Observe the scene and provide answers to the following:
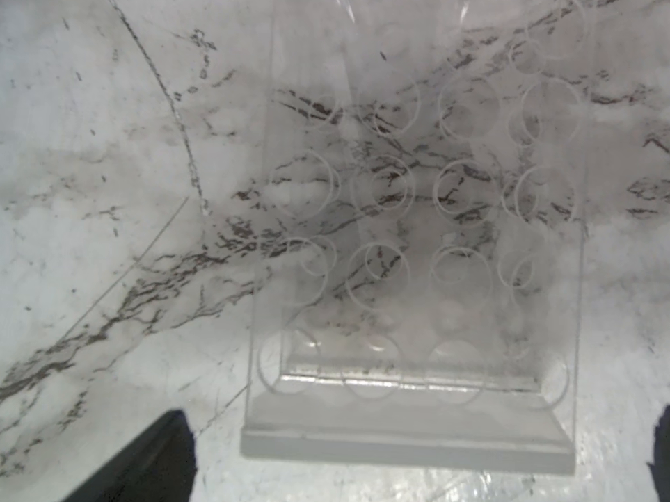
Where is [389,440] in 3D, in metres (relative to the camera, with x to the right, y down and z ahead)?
(0.018, 0.051, 0.147)

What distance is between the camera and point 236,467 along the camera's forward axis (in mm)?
155

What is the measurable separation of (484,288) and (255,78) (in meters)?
0.09

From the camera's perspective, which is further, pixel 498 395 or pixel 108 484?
pixel 498 395

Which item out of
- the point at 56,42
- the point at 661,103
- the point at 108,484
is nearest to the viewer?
the point at 108,484

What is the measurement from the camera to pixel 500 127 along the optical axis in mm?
129

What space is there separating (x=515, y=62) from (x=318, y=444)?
0.12 m

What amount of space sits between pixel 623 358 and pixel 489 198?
0.197 feet

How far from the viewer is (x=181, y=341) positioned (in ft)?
0.50

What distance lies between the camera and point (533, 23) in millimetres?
124

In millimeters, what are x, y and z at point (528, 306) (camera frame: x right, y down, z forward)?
(58, 16, 135)

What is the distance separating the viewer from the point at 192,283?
0.494ft

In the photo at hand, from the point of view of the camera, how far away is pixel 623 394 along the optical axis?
0.13 meters

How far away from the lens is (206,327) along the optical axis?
0.497 ft

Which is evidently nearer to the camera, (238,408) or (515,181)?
(515,181)

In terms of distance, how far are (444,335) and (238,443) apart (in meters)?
0.07

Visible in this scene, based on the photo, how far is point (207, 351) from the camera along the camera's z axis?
0.15 meters
